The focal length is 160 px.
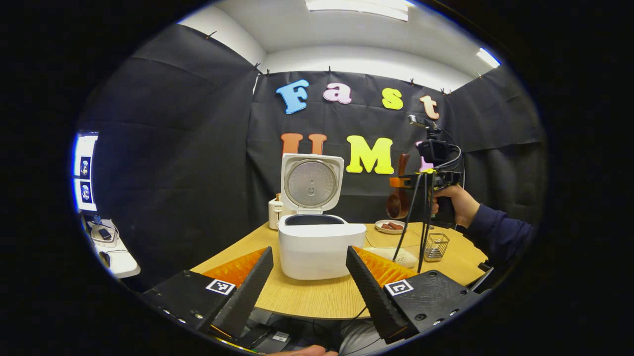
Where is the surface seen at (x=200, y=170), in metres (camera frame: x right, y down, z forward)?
(-0.648, -0.062, 0.708)

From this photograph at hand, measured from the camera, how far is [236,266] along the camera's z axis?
3.72 inches

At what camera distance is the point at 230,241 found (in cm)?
88.2

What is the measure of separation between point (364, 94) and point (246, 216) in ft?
4.654

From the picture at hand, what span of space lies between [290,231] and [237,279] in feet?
0.873

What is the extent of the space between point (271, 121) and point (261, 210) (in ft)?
2.490

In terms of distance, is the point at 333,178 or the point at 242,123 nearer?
the point at 333,178

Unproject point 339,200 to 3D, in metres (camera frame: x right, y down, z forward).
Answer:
(0.154, 0.161, 1.052)

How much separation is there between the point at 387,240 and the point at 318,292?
0.483 metres

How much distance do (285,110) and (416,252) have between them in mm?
1273

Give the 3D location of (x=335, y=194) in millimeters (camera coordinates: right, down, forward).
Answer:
(75, 62, 606)

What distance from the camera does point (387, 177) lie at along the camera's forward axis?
41.31 inches

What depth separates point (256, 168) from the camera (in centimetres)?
105.9

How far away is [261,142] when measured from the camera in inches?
41.94

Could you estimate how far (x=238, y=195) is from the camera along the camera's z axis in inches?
38.69

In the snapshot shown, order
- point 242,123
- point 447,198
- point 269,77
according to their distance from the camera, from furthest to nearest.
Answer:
point 269,77
point 242,123
point 447,198

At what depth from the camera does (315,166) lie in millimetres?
572

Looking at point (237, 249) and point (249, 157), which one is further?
point (249, 157)

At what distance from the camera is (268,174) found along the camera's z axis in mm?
1063

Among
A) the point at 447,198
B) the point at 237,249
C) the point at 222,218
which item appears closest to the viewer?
the point at 447,198

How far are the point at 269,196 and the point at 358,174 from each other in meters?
0.644

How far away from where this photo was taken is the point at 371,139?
1.074 meters

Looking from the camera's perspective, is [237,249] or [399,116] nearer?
[237,249]
